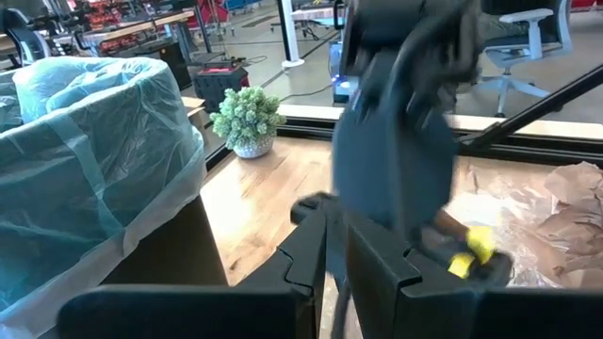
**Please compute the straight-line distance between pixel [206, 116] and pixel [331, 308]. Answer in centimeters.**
The estimated distance from pixel [331, 308] to pixel [206, 116] is 236.5 cm.

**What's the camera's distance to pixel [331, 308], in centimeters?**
Pixel [331, 308] sits 35.9 cm from the camera.

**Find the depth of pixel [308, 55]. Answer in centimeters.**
The distance between the lens and pixel [308, 55] is 406.8 cm.

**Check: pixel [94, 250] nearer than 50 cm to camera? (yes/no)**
yes

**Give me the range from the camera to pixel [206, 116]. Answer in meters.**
Seen from the camera, pixel [206, 116] lies at a depth of 2.488 m.

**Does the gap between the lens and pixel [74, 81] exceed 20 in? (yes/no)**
no

